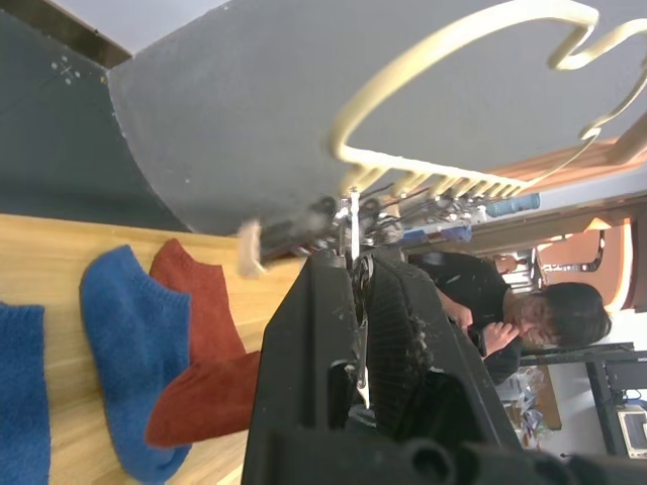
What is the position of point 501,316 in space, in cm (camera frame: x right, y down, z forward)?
(51.2, 21.1, 111.9)

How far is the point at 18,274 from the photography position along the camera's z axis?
0.893 feet

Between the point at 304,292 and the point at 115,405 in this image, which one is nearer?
the point at 304,292

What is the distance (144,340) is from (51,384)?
72mm

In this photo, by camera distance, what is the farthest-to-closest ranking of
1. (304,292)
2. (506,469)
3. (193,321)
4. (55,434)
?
(193,321), (55,434), (304,292), (506,469)

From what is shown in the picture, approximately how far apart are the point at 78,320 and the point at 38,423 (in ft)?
0.243

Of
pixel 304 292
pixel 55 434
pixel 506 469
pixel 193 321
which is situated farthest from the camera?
pixel 193 321

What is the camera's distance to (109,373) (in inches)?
11.74

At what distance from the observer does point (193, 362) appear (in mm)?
365

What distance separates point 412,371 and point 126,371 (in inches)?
12.09

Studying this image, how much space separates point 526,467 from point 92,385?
32.3 cm

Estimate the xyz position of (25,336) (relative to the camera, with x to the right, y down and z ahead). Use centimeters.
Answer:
(-19.7, 6.3, 26.1)

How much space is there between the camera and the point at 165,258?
375 millimetres

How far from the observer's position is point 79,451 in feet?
0.882

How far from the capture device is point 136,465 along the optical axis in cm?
29.5

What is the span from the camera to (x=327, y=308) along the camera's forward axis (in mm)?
70

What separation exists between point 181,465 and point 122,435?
0.059m

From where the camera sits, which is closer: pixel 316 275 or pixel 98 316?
pixel 316 275

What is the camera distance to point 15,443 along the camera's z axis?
0.778 feet

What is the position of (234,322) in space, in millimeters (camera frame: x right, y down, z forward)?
(-93, 85, 422)

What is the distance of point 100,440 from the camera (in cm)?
28.2

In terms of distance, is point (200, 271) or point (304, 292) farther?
point (200, 271)

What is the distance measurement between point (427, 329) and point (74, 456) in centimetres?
30.1
